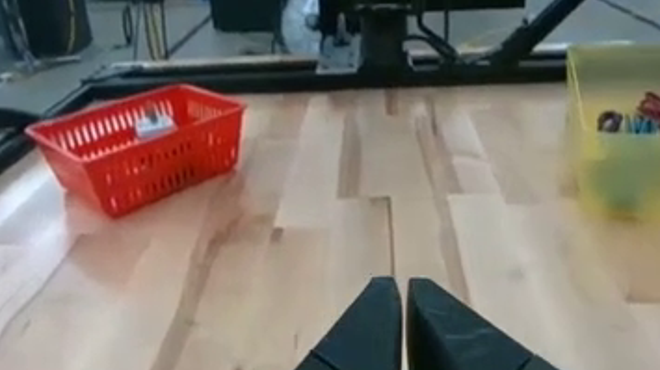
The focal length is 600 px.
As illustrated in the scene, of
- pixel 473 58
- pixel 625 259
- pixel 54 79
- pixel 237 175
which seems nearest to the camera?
pixel 625 259

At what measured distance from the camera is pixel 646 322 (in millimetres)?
299

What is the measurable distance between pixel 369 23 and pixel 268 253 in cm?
34.5

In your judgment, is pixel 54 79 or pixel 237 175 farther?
pixel 54 79

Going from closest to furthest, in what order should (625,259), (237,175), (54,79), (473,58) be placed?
(625,259) < (237,175) < (473,58) < (54,79)

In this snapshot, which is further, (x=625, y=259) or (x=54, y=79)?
(x=54, y=79)

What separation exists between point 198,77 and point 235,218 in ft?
1.07

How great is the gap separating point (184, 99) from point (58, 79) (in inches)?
109.56

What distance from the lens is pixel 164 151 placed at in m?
0.44

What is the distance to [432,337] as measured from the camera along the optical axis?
0.08 metres

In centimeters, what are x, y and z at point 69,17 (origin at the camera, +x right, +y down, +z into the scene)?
(-140.2, -90.1, 329.4)

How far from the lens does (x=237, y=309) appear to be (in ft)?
1.08

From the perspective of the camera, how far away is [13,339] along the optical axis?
0.32 meters

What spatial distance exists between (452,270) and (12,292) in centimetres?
25.9

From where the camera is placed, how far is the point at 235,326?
12.59 inches

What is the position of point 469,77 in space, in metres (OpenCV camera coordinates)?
(0.143, -0.110, 0.616)

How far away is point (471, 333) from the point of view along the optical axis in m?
0.08

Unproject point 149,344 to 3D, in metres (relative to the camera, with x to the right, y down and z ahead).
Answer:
(-0.093, 0.083, 0.312)

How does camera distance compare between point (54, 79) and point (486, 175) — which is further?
point (54, 79)

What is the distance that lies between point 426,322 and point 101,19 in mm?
3952

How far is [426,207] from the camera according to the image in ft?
1.33

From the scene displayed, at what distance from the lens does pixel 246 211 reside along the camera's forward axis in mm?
418
